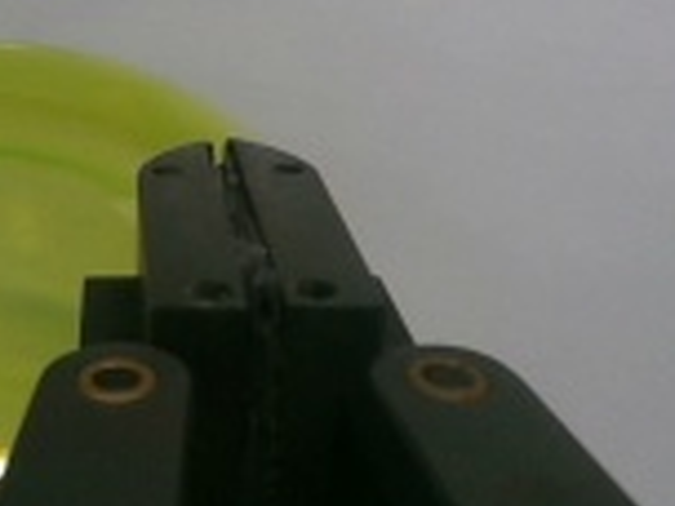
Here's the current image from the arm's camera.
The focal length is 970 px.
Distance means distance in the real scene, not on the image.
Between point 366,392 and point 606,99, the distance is 0.188 m.
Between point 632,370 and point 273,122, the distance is 0.092 m.
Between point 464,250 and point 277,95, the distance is 0.057 m.
